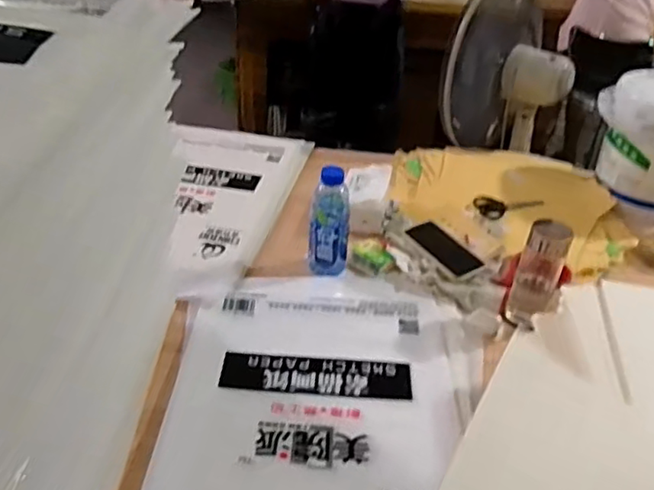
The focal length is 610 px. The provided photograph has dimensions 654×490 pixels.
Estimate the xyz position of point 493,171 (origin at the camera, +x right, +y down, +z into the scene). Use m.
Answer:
(0.360, -0.158, 1.318)

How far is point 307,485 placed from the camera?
0.740 metres

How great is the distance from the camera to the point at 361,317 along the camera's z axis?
0.973 m

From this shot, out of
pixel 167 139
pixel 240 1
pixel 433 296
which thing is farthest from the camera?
pixel 240 1

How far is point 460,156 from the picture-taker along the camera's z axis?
1.359 m

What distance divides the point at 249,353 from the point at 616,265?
70.3 cm

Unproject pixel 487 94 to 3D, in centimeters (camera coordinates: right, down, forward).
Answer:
(38.1, -35.9, 145.0)

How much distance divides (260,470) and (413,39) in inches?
71.66

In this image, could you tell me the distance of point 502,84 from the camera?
1418 mm

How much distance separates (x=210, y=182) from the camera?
1.245 m

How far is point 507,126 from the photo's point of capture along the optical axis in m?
1.476

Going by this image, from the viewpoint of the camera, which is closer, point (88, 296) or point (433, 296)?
point (88, 296)

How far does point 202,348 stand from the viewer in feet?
2.955

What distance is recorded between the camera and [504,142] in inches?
58.66

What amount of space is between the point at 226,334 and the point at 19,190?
563mm

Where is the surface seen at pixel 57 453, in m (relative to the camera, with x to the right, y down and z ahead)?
(-0.228, 0.176, 0.509)

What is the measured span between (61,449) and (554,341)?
1.999 ft

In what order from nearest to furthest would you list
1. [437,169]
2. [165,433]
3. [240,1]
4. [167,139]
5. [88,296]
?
[88,296], [167,139], [165,433], [437,169], [240,1]

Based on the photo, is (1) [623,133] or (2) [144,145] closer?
(2) [144,145]

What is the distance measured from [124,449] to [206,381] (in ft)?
0.468

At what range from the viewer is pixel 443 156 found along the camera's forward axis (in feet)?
4.502

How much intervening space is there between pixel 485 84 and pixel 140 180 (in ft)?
3.430

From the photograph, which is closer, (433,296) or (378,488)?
(378,488)
